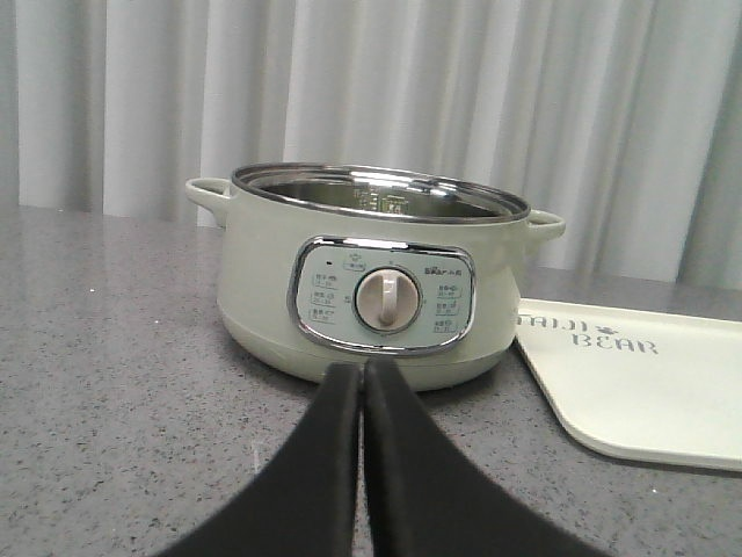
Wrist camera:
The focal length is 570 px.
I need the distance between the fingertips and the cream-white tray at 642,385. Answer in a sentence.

The distance from the fingertips to the cream-white tray at 642,385 is 414 millimeters.

